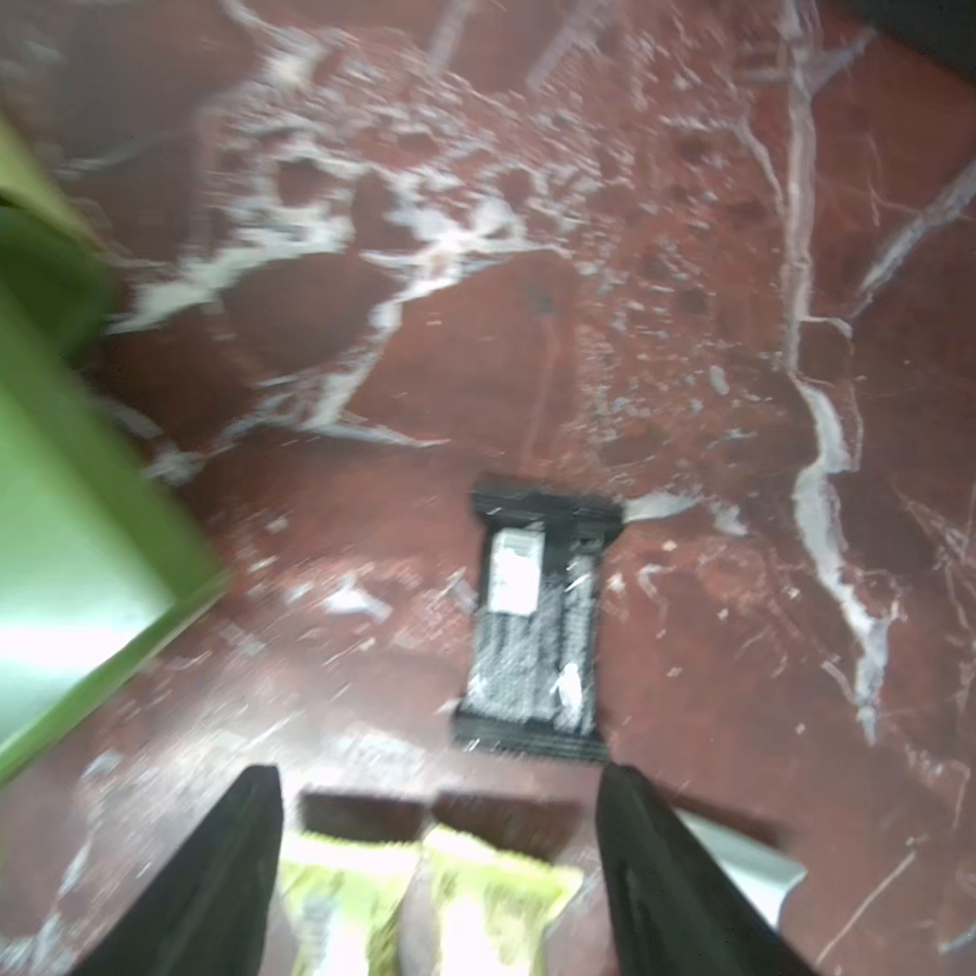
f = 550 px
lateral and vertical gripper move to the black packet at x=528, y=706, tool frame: 3.0cm to the right, then 6.0cm down
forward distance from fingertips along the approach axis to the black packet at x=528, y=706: 7.4cm
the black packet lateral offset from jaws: 3.0cm to the right
